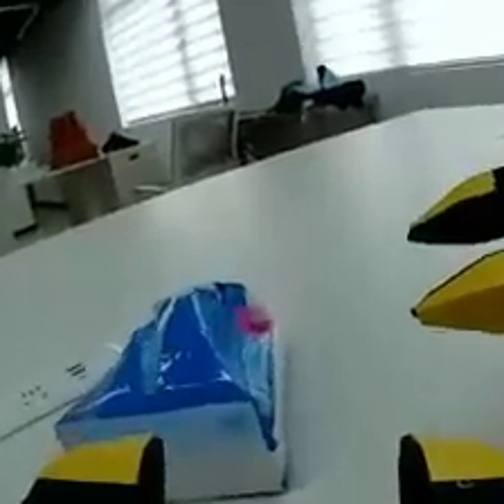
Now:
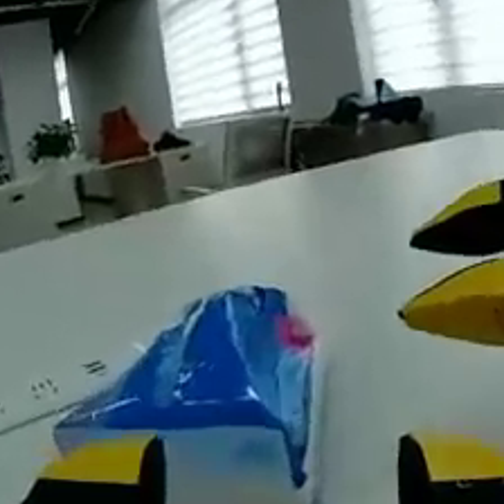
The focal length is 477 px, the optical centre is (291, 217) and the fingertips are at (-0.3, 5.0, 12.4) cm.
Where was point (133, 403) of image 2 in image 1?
[124, 393]
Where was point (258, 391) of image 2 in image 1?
[230, 373]
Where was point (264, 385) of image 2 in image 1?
[234, 368]
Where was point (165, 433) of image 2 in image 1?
[155, 419]
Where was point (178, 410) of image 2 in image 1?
[163, 395]
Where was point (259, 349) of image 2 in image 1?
[227, 338]
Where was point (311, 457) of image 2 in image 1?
[280, 426]
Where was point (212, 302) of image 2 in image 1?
[180, 300]
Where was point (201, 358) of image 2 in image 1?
[177, 349]
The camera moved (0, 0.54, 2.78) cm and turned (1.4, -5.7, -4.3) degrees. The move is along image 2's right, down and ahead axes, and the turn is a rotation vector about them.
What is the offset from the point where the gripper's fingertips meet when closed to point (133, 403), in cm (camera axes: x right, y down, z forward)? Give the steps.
Same point in image 1: (124, 393)
Lens distortion: too large to triangulate
Depth ≈ 17.4 cm
Right of the camera ≈ -6.3 cm
Down from the camera ≈ 7.5 cm
From the fingertips = (right, down, depth) - fingertips = (-6.3, 7.5, 17.4) - (-0.3, 5.0, 12.4) = (-6.0, 2.5, 5.0) cm
Between the fingers? no
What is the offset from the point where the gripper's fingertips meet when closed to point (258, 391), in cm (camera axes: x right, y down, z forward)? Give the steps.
Same point in image 1: (230, 373)
Lens distortion: too large to triangulate
Depth ≈ 17.7 cm
Right of the camera ≈ -1.3 cm
Down from the camera ≈ 6.8 cm
From the fingertips = (right, down, depth) - fingertips = (-1.3, 6.8, 17.7) - (-0.3, 5.0, 12.4) = (-1.0, 1.8, 5.3) cm
Between the fingers? no
